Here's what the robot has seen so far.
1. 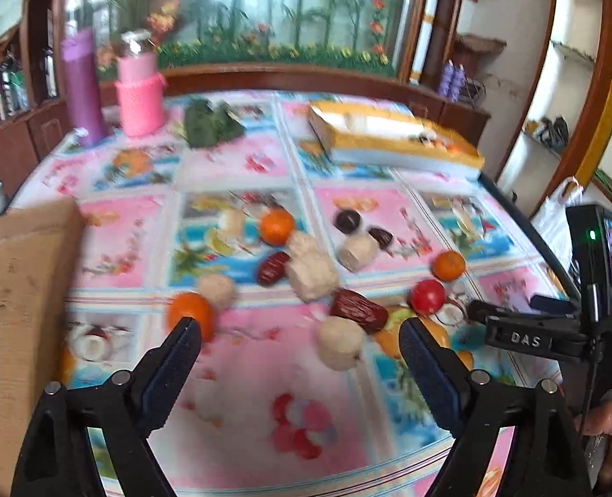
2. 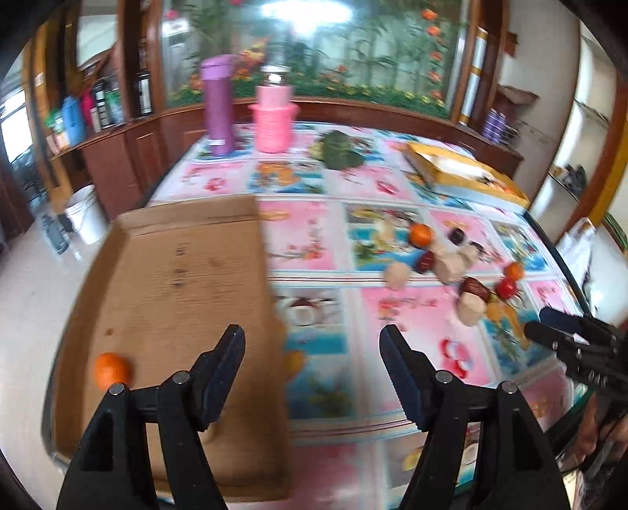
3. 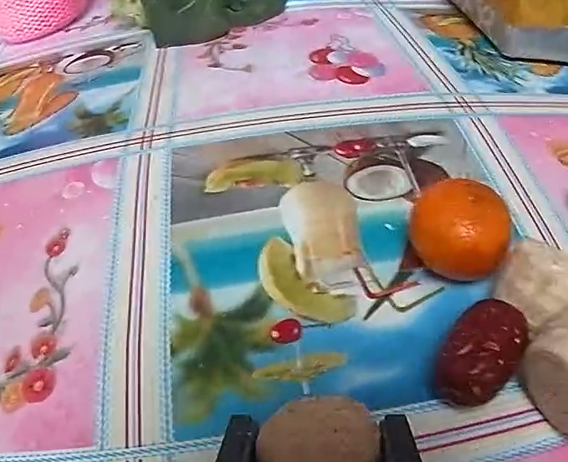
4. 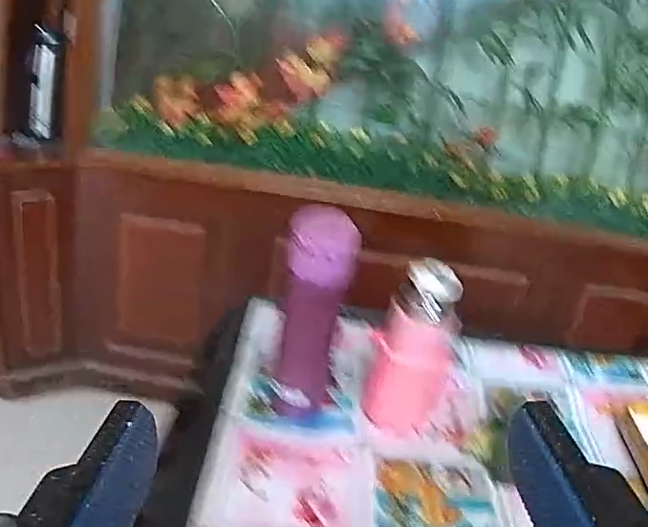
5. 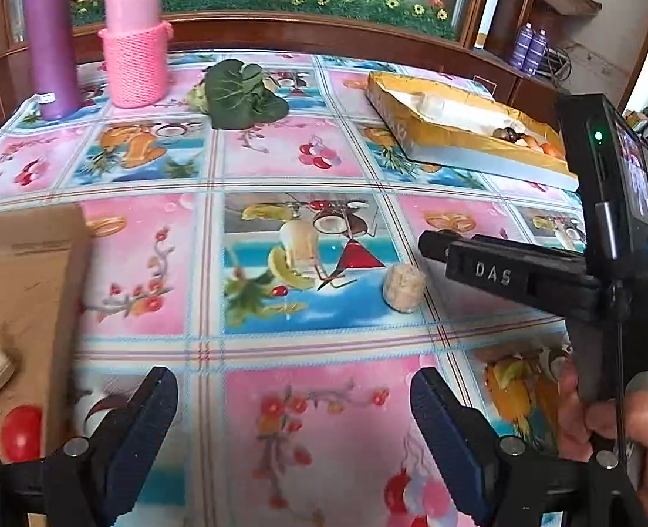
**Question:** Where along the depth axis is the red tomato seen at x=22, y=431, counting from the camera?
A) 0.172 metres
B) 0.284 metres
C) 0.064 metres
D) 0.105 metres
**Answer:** D

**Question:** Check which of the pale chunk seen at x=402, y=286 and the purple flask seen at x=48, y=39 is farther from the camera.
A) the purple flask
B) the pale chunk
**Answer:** A

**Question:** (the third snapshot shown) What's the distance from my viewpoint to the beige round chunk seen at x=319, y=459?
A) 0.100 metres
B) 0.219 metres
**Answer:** A

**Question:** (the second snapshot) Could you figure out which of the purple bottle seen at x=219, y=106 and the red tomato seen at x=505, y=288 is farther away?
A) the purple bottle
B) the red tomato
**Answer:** A

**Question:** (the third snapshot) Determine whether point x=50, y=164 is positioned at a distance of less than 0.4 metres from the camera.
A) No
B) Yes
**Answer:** B

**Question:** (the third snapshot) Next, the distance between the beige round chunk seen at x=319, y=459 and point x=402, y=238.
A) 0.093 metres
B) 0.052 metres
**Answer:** A

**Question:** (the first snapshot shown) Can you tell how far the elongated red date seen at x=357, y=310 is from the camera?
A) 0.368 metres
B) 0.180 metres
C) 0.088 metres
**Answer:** B

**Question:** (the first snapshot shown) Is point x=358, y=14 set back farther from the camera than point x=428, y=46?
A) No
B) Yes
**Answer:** A

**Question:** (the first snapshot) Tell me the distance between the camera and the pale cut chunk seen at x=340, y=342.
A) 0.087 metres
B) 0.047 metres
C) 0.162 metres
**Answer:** C

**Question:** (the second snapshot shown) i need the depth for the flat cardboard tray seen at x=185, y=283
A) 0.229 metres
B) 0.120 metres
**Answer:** A

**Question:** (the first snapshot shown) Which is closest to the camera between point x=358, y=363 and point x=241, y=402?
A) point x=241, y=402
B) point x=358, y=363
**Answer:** A

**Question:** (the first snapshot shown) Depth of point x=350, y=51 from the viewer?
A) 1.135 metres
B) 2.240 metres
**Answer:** A

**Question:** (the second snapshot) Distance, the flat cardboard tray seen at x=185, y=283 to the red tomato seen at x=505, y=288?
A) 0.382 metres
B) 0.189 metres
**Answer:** A

